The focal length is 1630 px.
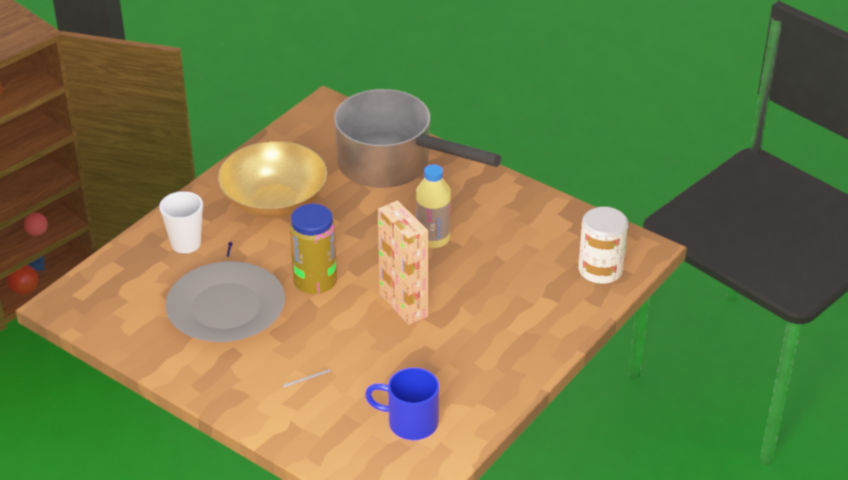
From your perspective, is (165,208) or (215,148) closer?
(165,208)

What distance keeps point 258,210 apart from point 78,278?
0.319 metres

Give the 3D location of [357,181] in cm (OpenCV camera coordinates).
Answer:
(-11.8, -10.4, 288.7)

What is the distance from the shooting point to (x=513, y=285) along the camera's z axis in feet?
8.809

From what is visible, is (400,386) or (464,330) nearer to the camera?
(400,386)

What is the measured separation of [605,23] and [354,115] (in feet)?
7.178

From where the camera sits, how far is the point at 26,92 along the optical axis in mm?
3724

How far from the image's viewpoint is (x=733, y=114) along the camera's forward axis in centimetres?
462.8

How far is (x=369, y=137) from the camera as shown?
298.6 centimetres

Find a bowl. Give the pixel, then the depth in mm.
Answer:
(272, 178), 2889 mm

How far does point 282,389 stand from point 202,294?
257 mm

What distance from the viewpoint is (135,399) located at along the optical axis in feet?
12.388

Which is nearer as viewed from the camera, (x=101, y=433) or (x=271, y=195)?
(x=271, y=195)

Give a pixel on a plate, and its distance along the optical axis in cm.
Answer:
(225, 301), 264.9 cm

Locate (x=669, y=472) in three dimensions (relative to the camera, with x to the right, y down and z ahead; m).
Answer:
(0.545, 0.516, 3.608)

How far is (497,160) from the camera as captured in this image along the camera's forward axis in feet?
9.029

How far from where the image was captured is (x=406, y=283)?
255.9 centimetres

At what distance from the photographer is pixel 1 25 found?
3683mm

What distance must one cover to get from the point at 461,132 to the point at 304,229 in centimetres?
202.8
